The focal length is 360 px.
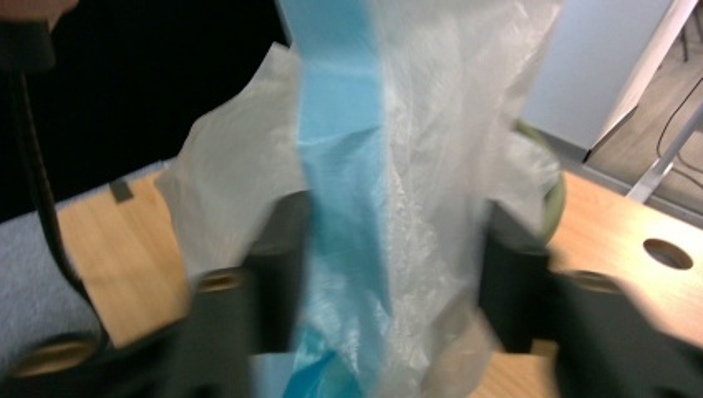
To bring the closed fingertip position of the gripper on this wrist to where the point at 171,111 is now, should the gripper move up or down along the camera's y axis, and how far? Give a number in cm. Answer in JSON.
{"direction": "up", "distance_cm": 28.6}

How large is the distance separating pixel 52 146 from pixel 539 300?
1.270m

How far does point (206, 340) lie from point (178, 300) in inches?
13.47

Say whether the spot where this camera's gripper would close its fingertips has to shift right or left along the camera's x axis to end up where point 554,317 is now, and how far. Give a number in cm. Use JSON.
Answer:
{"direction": "right", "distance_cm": 3.0}

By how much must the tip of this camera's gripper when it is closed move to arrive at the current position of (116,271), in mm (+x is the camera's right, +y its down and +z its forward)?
(-253, 69, 262)

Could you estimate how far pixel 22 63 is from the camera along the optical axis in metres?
0.160

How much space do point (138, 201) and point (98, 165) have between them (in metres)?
0.816

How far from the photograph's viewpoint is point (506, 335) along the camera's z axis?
76mm

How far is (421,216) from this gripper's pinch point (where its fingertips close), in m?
0.022

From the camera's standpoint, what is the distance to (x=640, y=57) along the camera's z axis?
4.672 ft

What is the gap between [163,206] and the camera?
0.453 meters

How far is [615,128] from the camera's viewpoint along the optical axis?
1933mm

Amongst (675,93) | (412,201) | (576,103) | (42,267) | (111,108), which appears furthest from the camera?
(675,93)

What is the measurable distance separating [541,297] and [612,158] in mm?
2136

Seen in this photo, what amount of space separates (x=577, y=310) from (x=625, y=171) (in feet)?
6.794

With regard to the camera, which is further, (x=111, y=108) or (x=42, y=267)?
(x=42, y=267)

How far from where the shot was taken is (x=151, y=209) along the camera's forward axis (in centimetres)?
44.7

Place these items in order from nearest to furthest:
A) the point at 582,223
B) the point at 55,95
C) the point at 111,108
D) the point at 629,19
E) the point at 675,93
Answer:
the point at 582,223 < the point at 55,95 < the point at 111,108 < the point at 629,19 < the point at 675,93

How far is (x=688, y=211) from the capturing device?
4.892 ft

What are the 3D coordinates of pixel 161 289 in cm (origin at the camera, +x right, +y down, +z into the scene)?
(-19.0, 9.1, 36.0)

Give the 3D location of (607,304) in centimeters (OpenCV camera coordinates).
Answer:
(4.4, 1.8, 6.1)

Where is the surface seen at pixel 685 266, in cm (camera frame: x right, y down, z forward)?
(39.0, 7.9, 41.8)

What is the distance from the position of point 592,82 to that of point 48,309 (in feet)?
7.159

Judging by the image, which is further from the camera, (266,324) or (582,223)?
(582,223)

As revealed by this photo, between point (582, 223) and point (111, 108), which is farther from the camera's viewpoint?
point (111, 108)

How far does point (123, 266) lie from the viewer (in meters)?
0.379

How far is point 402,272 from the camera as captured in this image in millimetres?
90
